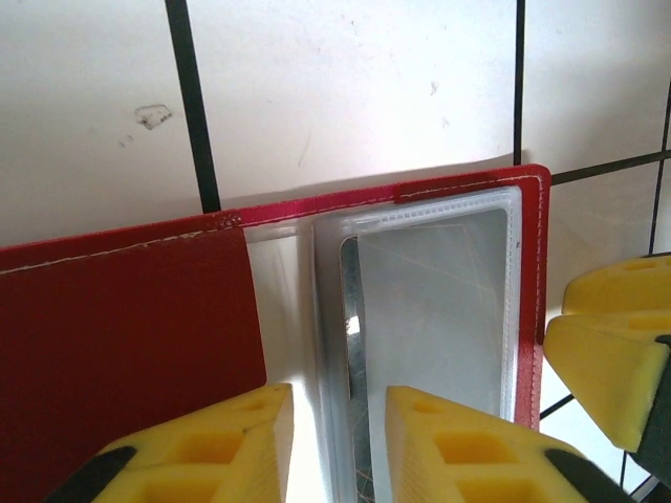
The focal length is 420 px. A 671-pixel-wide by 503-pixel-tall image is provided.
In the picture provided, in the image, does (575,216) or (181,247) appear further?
(575,216)

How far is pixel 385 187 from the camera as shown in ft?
0.354

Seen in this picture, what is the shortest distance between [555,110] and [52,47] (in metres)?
0.142

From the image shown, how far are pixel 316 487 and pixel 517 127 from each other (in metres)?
0.127

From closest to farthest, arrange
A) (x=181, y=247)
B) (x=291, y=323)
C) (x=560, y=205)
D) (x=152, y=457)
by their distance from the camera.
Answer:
(x=152, y=457), (x=181, y=247), (x=291, y=323), (x=560, y=205)

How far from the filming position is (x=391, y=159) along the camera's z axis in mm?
110

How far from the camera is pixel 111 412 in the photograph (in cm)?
7.9

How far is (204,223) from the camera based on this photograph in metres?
0.084

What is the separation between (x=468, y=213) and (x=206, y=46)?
78 millimetres

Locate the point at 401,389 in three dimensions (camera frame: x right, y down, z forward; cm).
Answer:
(1.4, 2.8, 8.7)

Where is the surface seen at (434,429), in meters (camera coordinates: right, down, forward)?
(0.017, 0.030, 0.070)

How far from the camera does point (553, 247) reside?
0.155m

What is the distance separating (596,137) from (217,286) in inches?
5.89

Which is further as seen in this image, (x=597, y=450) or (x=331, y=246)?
(x=597, y=450)

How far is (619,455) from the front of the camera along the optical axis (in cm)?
22.4

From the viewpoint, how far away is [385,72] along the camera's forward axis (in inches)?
4.08

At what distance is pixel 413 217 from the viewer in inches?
4.26

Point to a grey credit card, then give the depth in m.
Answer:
(440,304), 0.118 m
